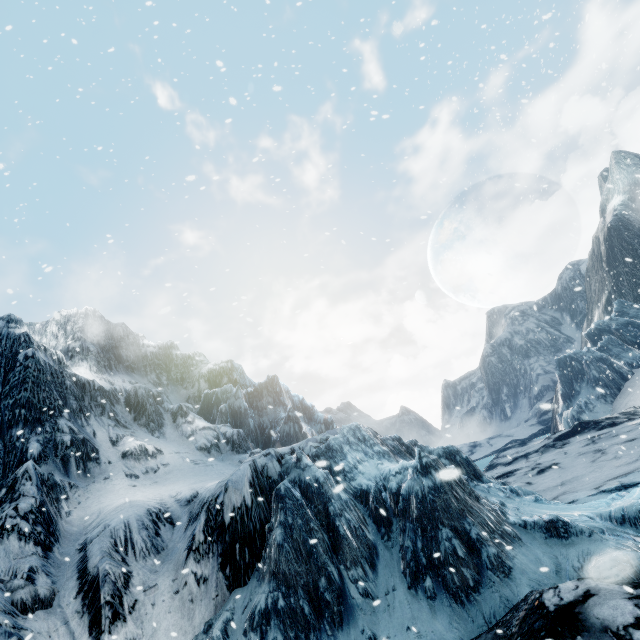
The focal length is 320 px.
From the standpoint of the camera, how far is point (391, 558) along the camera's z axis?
301 inches

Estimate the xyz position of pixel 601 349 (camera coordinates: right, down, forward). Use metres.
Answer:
(32.63, 3.42, 37.09)

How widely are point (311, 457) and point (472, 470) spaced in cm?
602

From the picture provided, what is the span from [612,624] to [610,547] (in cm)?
351

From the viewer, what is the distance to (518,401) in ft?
239

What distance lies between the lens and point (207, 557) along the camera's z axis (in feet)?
27.8

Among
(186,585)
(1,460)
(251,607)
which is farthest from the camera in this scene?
(1,460)

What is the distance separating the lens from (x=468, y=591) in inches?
251

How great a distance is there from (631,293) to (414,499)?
5229cm

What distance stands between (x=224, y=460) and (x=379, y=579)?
1531cm

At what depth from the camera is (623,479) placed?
35.8ft

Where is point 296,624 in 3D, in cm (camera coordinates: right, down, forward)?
(-49, 632, 664)

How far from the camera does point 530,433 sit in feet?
171

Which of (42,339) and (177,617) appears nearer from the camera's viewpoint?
(177,617)

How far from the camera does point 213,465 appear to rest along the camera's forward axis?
18719 mm

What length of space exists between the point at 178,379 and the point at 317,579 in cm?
3013

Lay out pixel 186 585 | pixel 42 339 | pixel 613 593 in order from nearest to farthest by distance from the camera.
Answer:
pixel 613 593 → pixel 186 585 → pixel 42 339

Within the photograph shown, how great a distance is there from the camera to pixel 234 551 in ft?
27.5

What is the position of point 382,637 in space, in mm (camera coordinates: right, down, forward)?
(1215, 6170, 6219)

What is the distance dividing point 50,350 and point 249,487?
2086 centimetres

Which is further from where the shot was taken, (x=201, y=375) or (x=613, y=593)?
(x=201, y=375)

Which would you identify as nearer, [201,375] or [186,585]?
[186,585]

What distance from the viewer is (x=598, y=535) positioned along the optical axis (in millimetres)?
6512
